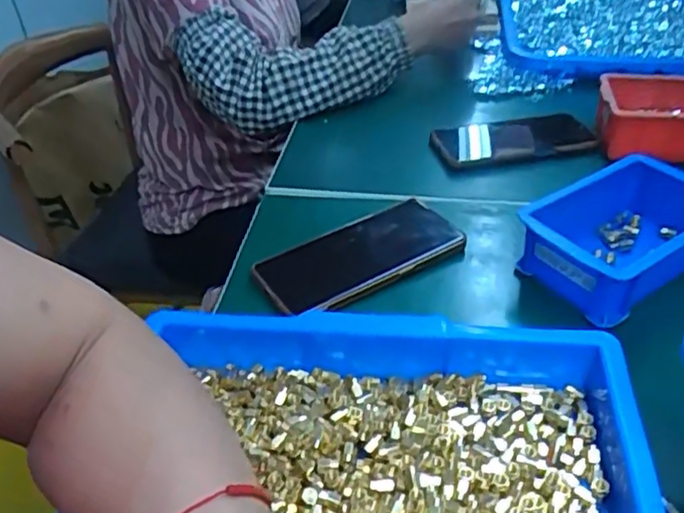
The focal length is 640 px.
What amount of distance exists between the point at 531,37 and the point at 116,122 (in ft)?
3.27

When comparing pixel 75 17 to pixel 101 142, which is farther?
pixel 101 142

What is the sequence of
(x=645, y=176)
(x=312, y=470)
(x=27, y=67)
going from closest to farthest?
(x=312, y=470), (x=645, y=176), (x=27, y=67)

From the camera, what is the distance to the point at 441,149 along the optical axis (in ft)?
2.15

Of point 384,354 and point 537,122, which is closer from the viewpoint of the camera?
point 384,354

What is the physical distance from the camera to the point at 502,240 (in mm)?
529

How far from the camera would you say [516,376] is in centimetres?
39.7

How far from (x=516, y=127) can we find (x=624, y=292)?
325 millimetres

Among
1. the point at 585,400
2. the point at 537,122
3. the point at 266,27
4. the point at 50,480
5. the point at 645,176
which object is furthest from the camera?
the point at 266,27

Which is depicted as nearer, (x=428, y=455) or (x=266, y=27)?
(x=428, y=455)

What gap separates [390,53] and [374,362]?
1.562ft

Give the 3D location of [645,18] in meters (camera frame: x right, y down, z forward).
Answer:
(0.437, -0.342, 0.907)

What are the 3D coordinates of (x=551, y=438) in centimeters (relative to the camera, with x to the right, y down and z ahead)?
(12.1, 10.5, 36.5)

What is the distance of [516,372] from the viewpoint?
395 millimetres

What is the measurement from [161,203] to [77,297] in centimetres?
78.0

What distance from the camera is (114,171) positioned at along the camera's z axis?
155.5 cm

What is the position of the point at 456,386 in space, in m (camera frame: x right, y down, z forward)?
(0.071, 0.081, 0.394)

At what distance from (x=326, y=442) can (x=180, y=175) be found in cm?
73.0

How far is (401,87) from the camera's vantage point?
0.83m

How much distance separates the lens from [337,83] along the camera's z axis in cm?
73.5

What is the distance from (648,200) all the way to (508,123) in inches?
8.74

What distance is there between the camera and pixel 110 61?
4.332 feet

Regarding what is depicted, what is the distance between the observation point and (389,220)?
543mm
